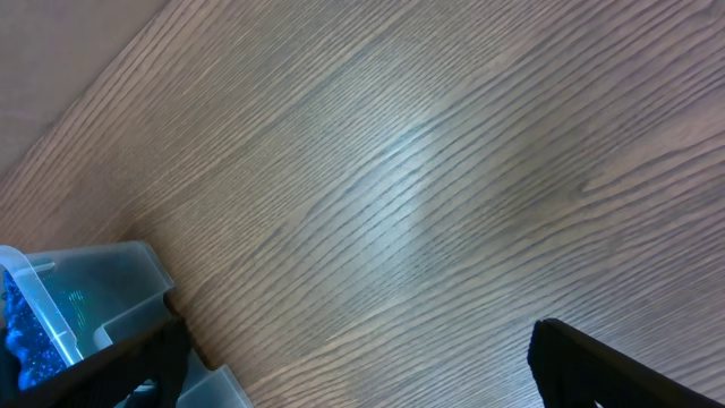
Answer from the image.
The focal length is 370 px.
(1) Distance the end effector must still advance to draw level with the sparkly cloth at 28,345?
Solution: 15.3 centimeters
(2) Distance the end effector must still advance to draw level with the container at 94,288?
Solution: 19.5 centimeters
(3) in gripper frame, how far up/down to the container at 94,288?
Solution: 13.7 centimeters down
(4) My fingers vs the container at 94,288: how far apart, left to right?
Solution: 24.2 centimeters left
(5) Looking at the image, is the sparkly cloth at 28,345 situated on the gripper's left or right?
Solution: left
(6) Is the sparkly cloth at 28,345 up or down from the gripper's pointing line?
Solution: down
